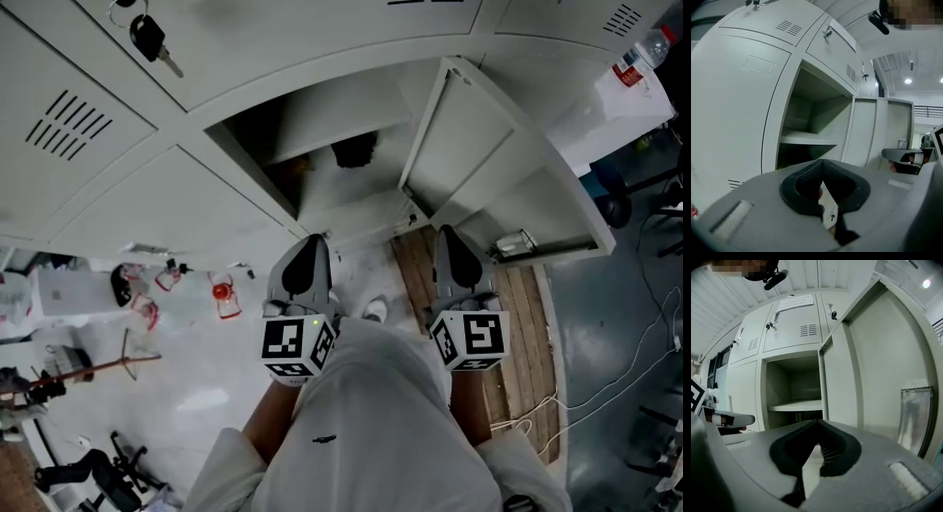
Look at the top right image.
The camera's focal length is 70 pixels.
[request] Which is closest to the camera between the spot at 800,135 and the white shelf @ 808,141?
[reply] The white shelf @ 808,141, it seems.
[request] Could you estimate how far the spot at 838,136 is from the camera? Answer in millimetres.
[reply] I'd say 336 mm.
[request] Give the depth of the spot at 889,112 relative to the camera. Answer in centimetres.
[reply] Estimated at 20.3 cm.
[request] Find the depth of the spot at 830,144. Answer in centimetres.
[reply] Depth: 30.9 cm.
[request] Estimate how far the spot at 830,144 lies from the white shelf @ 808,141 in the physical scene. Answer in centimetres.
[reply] It comes to 10.9 cm.
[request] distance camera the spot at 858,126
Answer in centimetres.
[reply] Close to 27.0 cm.
